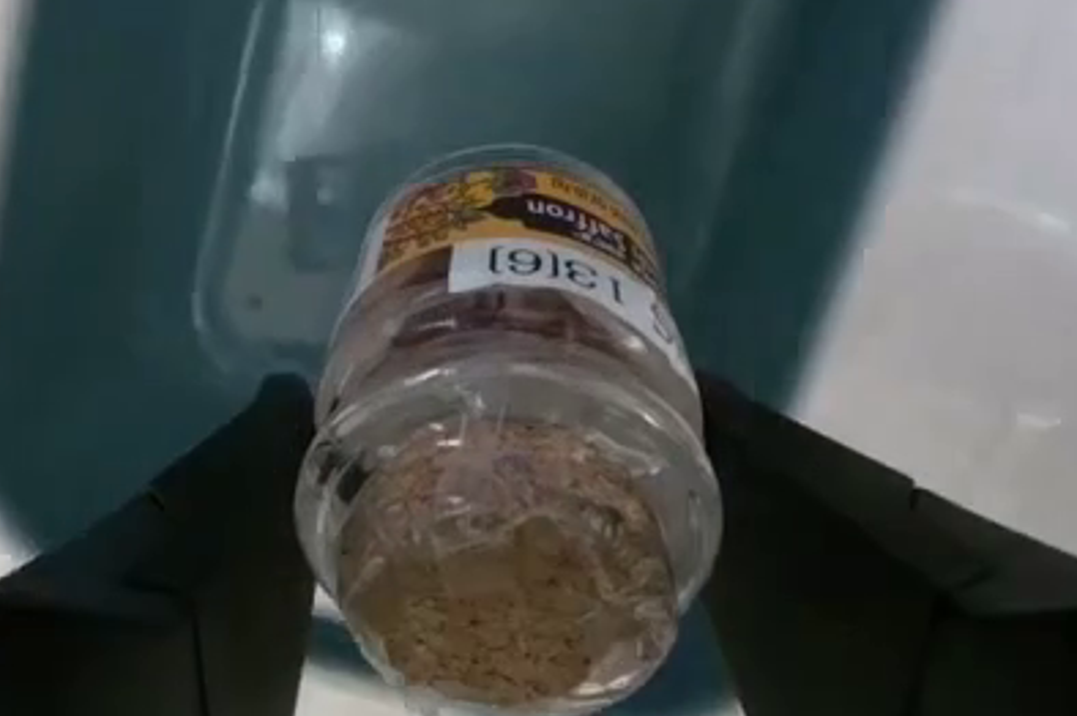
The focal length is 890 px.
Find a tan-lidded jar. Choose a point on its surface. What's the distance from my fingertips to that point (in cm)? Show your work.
Where the fingertips would meet: pixel (494, 422), depth ≈ 11.0 cm
Tan-lidded jar: pixel (509, 496), depth ≈ 6.9 cm
Ahead = object depth − fingertip depth = 6.9 − 11.0 = -4.1 cm
Right of the fingertips ≈ -0.3 cm
Down from the fingertips ≈ -0.1 cm
Total distance = √(ahead² + right² + down²) = √((-4.1)² + (-0.3)² + (-0.1)²) = 4.1 cm
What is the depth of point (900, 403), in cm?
21.7
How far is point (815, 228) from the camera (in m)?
0.169
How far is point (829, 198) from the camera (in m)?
0.168
